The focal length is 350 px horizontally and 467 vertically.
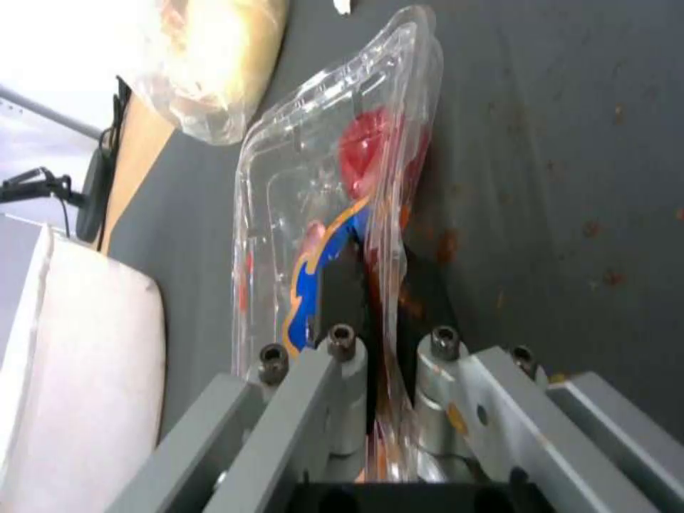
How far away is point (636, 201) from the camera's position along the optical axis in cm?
8.6

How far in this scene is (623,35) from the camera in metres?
0.094

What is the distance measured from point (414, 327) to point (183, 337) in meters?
0.208

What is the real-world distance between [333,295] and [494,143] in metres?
0.065

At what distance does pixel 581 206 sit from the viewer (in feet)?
0.309

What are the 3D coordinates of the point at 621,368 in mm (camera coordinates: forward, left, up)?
(83, -67, -20)

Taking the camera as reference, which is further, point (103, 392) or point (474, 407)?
point (103, 392)

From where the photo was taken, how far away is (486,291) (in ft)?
0.355

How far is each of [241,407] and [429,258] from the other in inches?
2.93

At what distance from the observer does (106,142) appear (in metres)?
0.689

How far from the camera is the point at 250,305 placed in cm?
19.0

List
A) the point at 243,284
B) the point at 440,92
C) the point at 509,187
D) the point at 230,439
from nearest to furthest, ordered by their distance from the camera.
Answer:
the point at 230,439, the point at 509,187, the point at 440,92, the point at 243,284

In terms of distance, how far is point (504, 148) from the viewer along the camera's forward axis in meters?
0.112

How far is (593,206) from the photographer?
0.303 feet

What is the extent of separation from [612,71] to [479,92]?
0.038 metres

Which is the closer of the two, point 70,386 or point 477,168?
point 477,168

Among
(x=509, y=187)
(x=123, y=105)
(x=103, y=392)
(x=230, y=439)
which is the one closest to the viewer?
(x=230, y=439)

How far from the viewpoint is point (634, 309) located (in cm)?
8.3

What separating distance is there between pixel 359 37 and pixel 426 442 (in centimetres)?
14.3

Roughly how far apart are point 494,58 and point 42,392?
269mm

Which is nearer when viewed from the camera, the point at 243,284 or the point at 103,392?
the point at 243,284

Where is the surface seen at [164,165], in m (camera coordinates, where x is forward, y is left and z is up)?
(0.371, 0.192, 0.075)

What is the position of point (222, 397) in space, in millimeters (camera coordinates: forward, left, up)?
(78, 27, -24)
